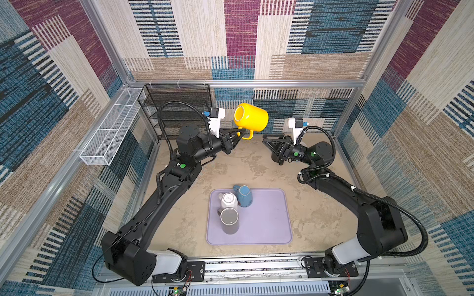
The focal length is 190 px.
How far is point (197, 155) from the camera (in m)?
0.57
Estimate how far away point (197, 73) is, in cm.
93.6
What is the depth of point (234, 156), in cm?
113.3
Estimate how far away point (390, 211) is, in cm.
45.6
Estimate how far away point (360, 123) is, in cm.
102.5
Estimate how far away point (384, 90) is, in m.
0.85
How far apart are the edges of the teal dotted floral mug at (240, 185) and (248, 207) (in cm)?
11.8
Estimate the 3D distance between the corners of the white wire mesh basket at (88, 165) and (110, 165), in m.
0.07
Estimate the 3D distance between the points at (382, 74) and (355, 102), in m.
0.21
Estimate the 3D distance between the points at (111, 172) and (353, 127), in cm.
128.4
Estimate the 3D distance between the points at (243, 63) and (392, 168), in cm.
82.2
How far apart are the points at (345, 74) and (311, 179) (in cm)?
66.5
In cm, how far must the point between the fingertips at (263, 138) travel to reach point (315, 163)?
19.5
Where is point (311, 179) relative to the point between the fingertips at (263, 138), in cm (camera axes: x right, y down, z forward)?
15.6, 14.6, -4.4
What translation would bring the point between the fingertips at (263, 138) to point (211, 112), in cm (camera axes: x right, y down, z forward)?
-17.2, -6.6, -11.8
